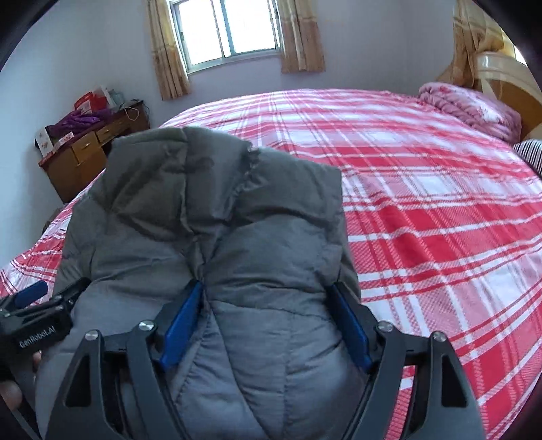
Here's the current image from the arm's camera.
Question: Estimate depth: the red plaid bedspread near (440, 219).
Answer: About 16.1 cm from the camera.

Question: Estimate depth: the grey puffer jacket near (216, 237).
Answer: About 11.8 cm from the camera.

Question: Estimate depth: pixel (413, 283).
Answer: About 12.3 cm from the camera.

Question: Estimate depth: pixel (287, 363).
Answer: About 8.2 cm from the camera.

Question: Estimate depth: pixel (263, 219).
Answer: About 11.7 cm from the camera.

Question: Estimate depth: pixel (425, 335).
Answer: About 9.3 cm from the camera.

